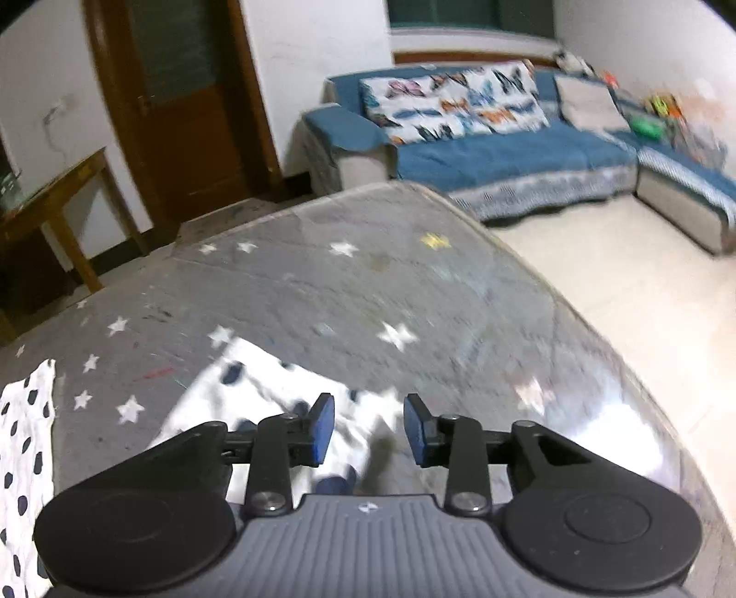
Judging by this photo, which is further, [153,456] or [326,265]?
[326,265]

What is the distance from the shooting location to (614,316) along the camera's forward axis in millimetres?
1038

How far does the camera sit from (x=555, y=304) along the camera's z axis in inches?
8.76

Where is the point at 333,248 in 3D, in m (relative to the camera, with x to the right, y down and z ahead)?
(-0.031, -0.065, 0.309)

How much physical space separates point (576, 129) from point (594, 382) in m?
2.264

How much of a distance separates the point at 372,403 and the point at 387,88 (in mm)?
1812

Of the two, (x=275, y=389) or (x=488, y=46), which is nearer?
(x=275, y=389)

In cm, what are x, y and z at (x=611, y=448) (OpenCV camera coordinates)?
(13.4, 7.1, 14.2)

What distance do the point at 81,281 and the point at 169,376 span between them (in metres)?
2.387

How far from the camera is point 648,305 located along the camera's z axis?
103.9cm

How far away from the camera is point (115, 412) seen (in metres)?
0.203

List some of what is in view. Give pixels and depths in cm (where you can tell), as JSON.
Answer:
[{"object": "wooden side table", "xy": [60, 207]}, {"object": "trousers", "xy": [258, 391], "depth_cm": 20.1}, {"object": "blue sofa", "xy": [529, 157], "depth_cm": 130.9}]

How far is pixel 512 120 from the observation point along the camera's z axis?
5.216 ft

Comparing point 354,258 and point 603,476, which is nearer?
point 603,476

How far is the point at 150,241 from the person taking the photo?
1800 millimetres

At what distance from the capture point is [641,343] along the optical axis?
0.936 metres

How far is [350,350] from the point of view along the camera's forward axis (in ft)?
0.721

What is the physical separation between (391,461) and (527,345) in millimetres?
113
